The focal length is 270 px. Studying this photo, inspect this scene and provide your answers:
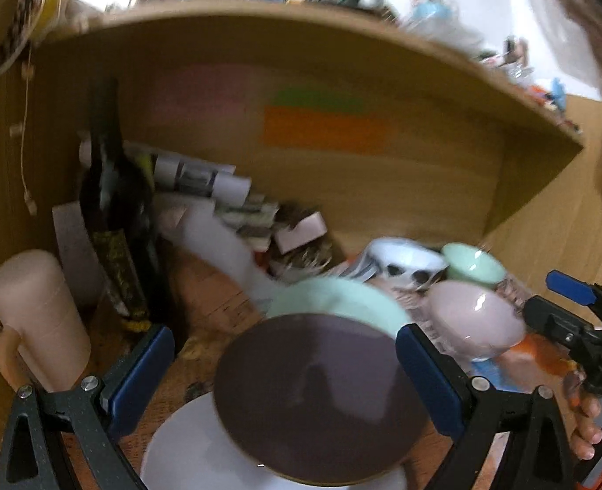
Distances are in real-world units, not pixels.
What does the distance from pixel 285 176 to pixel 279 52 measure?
195 mm

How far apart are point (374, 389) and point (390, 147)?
0.37 metres

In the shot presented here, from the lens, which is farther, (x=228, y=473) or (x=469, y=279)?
(x=469, y=279)

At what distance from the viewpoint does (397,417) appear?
18.6 cm

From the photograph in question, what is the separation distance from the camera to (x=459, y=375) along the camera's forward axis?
2.69 inches

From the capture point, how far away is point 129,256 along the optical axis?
0.19 m

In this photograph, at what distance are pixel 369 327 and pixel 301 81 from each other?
1.139 ft

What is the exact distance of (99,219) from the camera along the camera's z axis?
0.559ft

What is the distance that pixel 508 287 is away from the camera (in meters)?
0.43

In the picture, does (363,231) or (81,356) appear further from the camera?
(363,231)

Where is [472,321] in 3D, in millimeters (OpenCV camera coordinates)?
(265, 116, 342)

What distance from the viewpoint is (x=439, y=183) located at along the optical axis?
18.61 inches

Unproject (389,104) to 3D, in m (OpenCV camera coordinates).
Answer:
(0.149, -0.232, 0.386)

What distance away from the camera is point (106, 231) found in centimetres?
17.5

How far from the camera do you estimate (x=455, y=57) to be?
17.2 centimetres

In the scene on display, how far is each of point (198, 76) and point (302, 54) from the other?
0.16m

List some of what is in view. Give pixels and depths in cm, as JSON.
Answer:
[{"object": "dark plate", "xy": [316, 395], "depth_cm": 21.4}, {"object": "pink bowl", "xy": [479, 320], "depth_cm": 33.4}]

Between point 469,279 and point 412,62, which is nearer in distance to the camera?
point 412,62
